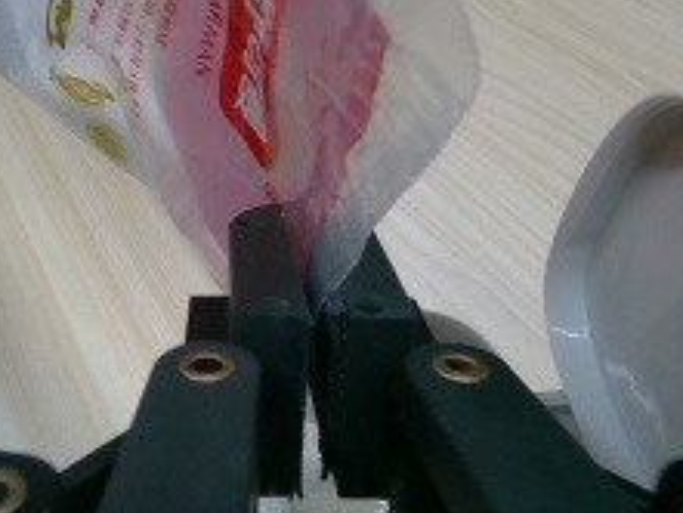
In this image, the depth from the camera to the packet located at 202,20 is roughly 0.123m.
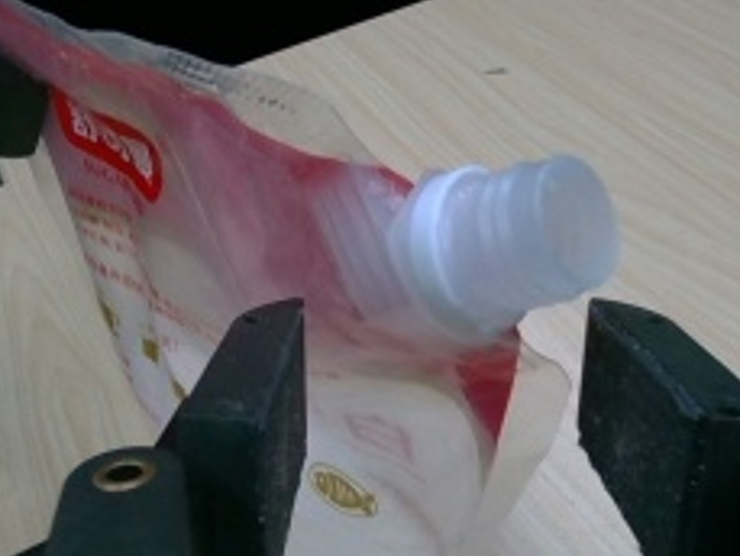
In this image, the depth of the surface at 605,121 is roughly 0.416m.
